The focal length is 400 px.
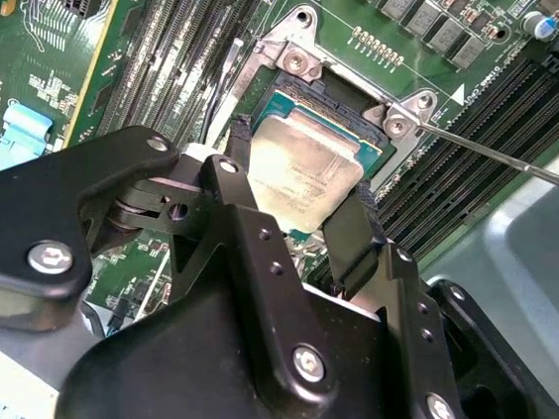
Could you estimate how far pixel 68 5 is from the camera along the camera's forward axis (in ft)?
0.407

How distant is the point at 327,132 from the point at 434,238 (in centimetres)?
8.4

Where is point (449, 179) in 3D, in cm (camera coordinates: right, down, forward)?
(7.2, -1.3, 16.9)

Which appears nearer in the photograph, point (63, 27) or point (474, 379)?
point (474, 379)

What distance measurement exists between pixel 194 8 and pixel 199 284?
96mm

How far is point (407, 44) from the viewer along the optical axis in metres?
0.139

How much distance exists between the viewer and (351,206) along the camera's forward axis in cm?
14.8

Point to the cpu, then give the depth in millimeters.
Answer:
(308, 168), 144 millimeters

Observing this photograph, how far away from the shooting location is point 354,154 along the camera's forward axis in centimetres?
14.5

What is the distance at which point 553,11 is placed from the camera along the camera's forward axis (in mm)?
132

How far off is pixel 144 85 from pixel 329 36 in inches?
2.78

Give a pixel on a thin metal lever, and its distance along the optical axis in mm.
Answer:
(514, 163), 110 mm

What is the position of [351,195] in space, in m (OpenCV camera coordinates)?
(0.027, -0.005, 0.151)

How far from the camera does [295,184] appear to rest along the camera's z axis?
0.148 m

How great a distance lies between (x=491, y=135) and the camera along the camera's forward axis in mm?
158

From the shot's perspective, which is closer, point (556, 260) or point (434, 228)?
point (556, 260)

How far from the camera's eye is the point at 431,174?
0.170 metres

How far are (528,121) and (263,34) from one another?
107 millimetres

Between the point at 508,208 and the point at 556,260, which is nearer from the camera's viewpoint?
the point at 556,260
